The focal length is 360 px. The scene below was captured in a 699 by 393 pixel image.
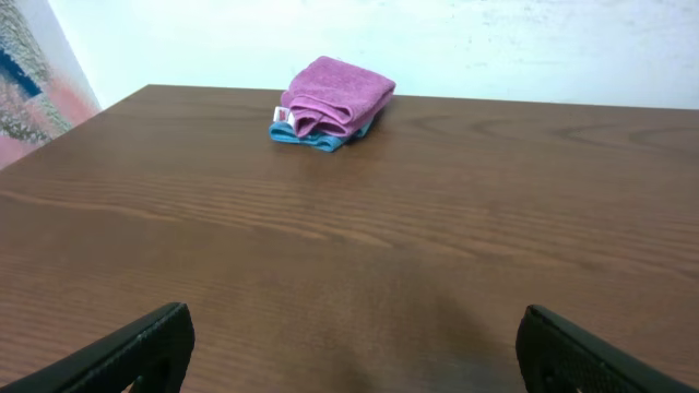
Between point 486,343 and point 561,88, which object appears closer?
point 486,343

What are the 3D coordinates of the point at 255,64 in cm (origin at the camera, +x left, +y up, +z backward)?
(17.9, 24.4, -65.2)

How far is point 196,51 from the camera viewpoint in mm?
660

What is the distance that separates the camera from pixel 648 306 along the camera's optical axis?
269 mm

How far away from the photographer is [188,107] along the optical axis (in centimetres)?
60.2

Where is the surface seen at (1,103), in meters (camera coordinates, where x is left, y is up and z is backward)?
(0.636, 0.171, -0.639)

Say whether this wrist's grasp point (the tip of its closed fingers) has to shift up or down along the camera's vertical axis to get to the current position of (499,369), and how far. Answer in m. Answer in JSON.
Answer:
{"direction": "down", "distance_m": 0.082}

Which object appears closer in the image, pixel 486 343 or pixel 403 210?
pixel 486 343

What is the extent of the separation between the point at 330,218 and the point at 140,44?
0.585m

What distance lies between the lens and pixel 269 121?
54.4 centimetres

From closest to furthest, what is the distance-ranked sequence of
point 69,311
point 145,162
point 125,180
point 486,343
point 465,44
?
1. point 486,343
2. point 69,311
3. point 125,180
4. point 145,162
5. point 465,44

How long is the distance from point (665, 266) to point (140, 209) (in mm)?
509

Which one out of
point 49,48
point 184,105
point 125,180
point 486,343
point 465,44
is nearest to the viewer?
point 486,343

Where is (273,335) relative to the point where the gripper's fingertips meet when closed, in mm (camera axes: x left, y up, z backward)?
(57, -69, -167)

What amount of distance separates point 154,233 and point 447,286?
28.8 cm

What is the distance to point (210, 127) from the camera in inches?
21.20

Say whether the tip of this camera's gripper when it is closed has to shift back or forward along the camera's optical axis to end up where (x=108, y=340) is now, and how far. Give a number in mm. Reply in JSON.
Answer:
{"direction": "back", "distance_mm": 25}

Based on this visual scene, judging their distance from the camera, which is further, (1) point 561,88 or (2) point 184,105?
(2) point 184,105

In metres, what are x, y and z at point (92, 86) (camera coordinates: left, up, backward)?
(0.562, 0.239, -0.759)

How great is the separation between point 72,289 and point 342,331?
23.9cm

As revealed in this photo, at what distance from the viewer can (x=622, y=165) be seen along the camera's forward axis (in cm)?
41.7

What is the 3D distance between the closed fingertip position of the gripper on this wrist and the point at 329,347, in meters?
0.175

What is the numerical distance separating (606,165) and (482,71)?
250 millimetres

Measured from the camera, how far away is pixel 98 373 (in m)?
0.062

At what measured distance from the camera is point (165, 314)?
0.084m

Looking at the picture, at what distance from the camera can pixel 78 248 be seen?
344mm

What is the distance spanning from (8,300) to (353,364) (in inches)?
11.69
